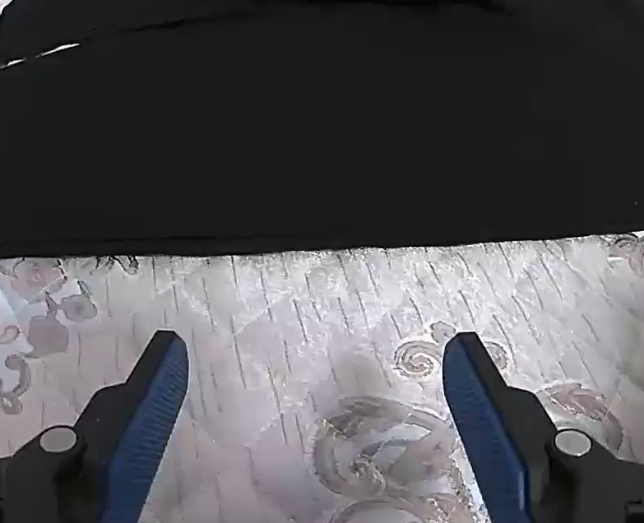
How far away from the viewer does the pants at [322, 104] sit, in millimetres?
236 mm
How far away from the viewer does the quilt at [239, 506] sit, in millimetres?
136 mm
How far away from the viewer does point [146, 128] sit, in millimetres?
218 mm
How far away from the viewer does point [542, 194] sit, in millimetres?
215 mm
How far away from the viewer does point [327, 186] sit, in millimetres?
206 mm
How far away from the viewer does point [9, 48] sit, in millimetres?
271 mm
